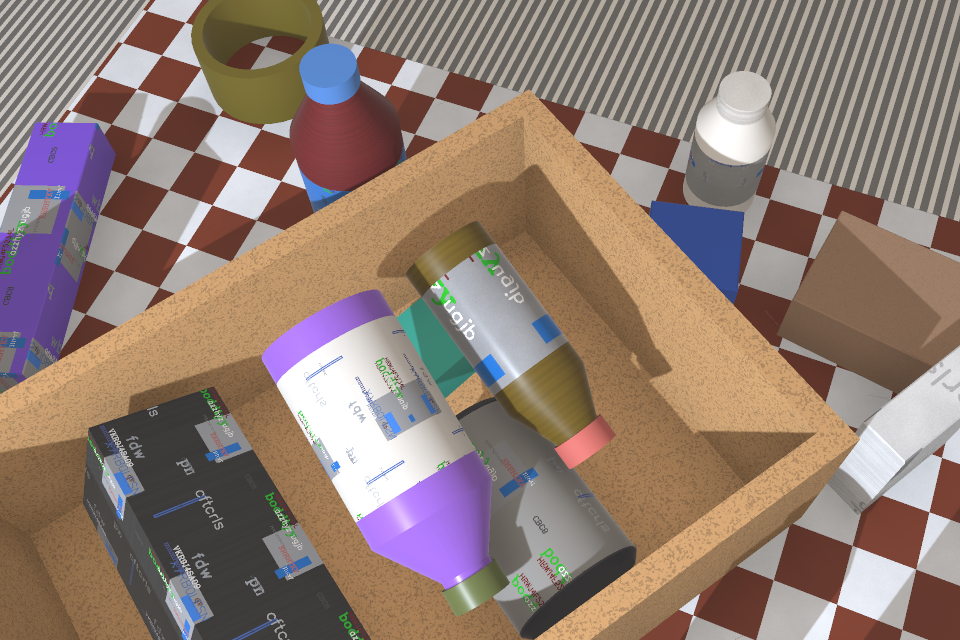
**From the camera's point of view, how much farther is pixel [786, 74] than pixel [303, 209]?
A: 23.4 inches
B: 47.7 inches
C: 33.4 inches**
C

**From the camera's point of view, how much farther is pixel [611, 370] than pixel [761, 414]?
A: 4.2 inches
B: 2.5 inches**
A

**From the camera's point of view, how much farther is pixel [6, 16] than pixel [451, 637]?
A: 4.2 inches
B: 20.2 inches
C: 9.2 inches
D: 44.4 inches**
D

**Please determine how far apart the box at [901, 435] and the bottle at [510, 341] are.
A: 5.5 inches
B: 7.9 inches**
B

